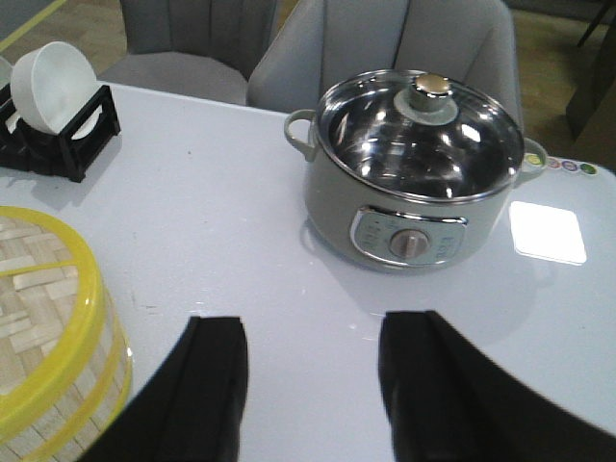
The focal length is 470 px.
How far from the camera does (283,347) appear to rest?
501mm

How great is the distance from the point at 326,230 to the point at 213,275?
144 mm

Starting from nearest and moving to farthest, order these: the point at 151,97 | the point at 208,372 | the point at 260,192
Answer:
the point at 208,372, the point at 260,192, the point at 151,97

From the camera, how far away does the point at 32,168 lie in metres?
0.639

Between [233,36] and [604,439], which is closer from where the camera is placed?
[604,439]

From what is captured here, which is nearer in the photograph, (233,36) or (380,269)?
(380,269)

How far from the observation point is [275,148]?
2.362 feet

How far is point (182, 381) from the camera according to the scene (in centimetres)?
8.6

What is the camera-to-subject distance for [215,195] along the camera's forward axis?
0.644 metres

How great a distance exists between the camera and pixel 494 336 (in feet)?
1.746

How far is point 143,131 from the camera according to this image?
28.41 inches

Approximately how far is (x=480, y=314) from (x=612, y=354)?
0.145 metres

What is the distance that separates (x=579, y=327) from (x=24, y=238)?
577 millimetres

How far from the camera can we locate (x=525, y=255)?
0.618 meters

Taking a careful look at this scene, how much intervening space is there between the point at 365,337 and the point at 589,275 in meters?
0.312

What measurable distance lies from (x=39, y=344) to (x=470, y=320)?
42.9 cm

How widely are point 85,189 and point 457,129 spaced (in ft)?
1.559

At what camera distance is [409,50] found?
2.788ft

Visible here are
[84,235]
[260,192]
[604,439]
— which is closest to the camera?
[604,439]

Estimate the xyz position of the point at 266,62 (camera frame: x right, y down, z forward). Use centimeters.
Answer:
(-6.7, -27.4, 82.5)

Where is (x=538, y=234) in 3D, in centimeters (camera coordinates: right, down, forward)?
(31.7, 1.9, 64.7)

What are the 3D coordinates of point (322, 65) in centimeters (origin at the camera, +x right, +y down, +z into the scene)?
(3.3, -28.0, 86.3)
